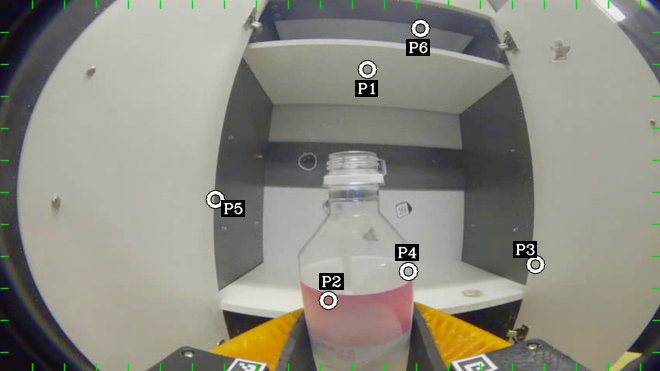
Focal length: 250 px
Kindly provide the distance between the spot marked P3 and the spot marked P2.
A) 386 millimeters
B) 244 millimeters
A) 386 millimeters
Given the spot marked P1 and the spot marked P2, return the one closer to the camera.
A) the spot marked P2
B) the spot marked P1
A) the spot marked P2
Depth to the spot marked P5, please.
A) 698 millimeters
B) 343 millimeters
B) 343 millimeters
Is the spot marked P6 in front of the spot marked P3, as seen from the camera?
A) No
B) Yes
A) No
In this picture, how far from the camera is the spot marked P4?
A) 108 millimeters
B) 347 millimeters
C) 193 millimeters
A) 108 millimeters
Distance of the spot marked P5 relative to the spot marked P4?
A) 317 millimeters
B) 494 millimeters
A) 317 millimeters
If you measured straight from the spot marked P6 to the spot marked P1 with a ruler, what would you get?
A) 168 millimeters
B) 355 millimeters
A) 168 millimeters
